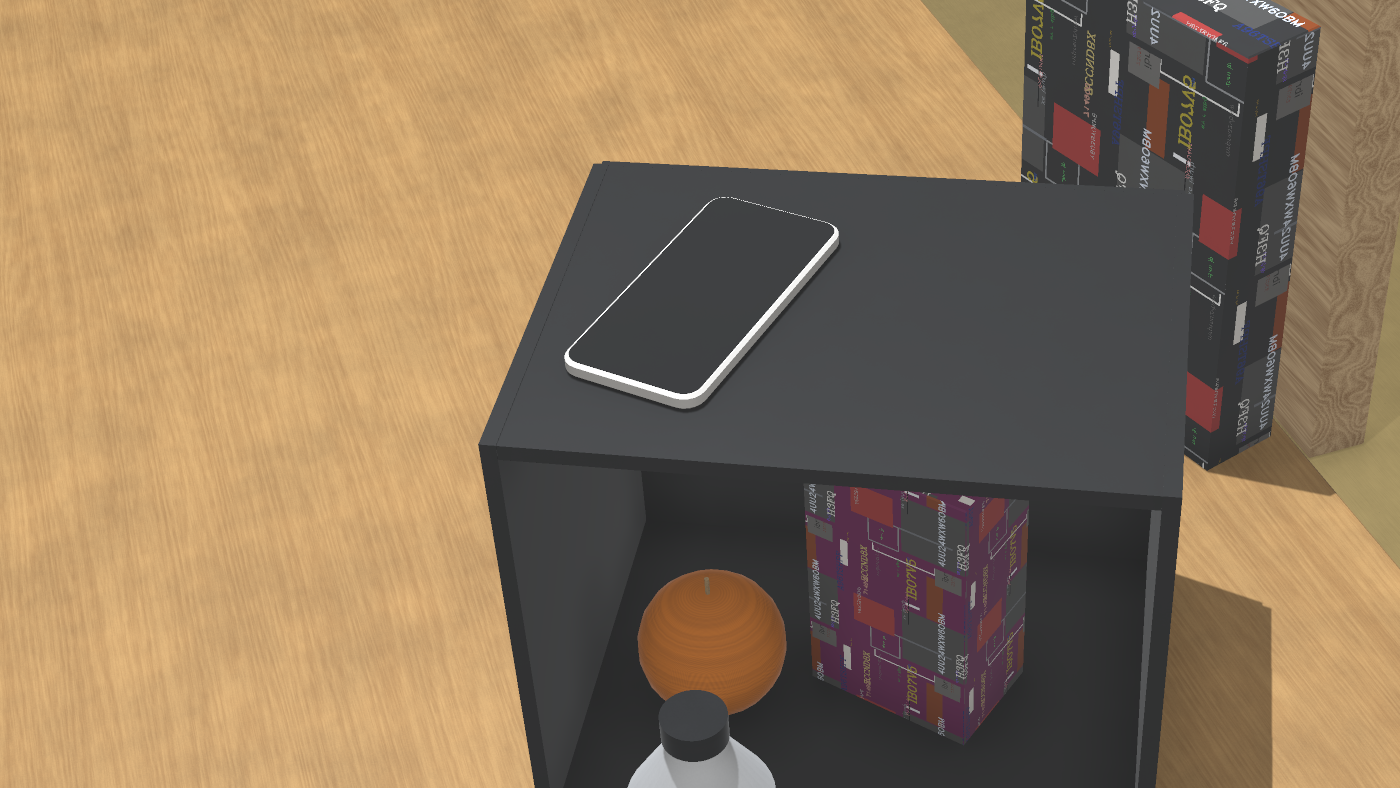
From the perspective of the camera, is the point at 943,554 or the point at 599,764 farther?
the point at 599,764

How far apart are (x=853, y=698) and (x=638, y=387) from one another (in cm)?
27.1

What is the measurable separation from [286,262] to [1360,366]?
5.110 feet

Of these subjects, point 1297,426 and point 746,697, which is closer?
point 746,697

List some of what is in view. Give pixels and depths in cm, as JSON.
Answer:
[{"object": "phone", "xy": [702, 302], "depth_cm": 104.2}]

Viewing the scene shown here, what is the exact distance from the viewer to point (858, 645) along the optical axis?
1.16 m

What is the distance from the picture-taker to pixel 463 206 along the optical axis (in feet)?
5.22

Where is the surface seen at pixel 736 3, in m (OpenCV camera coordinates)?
(0.029, -0.312, 1.794)

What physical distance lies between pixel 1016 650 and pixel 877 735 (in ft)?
0.28

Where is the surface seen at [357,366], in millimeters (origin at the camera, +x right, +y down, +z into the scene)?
(-222, -18, 1452)

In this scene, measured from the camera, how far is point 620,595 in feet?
4.11

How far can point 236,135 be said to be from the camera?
5.530 feet

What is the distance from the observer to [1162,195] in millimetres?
1100

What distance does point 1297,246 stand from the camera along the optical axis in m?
2.64

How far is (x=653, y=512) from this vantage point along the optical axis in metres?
1.30

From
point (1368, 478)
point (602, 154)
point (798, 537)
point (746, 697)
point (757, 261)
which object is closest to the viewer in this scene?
point (757, 261)

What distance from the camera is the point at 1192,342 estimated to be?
50.44 inches

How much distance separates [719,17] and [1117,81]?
23.19 inches
